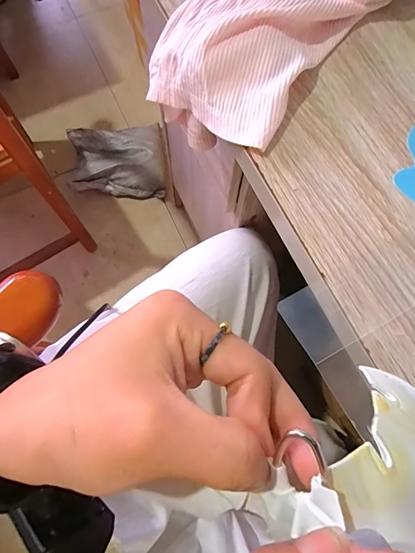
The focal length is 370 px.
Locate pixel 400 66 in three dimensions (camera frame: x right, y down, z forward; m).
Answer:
(0.154, -0.169, 0.293)

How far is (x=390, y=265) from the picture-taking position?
24.6 centimetres

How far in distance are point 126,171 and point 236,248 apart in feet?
2.137

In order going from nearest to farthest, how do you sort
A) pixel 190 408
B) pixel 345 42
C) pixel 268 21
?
pixel 190 408 → pixel 268 21 → pixel 345 42

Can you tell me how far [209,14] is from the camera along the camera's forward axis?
274mm

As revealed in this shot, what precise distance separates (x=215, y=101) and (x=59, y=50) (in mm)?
1387

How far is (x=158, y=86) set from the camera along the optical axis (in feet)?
0.971

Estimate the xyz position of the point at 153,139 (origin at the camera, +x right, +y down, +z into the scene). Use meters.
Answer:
(-0.154, -0.394, 1.037)

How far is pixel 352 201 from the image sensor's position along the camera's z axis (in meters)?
0.257

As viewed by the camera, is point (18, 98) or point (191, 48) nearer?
point (191, 48)

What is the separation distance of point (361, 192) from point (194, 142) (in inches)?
5.80

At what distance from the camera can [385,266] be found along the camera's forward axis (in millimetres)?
245

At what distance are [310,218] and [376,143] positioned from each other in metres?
0.081

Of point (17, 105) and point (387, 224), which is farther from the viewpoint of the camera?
point (17, 105)

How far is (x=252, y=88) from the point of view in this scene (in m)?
0.265

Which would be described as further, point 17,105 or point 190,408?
point 17,105

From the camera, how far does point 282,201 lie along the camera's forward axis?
10.01 inches

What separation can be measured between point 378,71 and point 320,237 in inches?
6.18

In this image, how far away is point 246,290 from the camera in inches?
18.14

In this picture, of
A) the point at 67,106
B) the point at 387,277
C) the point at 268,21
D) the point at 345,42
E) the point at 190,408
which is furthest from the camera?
the point at 67,106

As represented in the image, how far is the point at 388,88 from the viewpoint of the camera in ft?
0.939

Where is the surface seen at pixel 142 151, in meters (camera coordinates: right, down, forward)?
(-0.183, -0.355, 1.028)

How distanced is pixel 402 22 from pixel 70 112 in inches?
45.75
